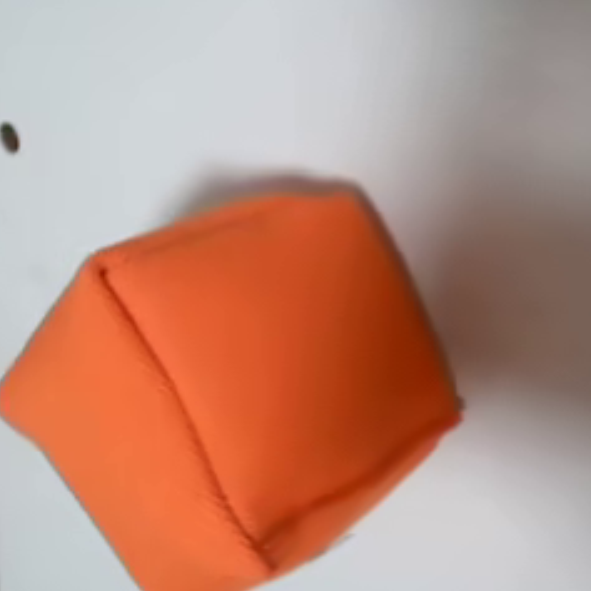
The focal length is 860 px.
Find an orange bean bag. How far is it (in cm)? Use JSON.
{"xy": [230, 385], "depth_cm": 13.6}
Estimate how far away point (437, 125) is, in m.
0.157
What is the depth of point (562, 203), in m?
0.150
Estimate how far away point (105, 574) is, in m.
0.286
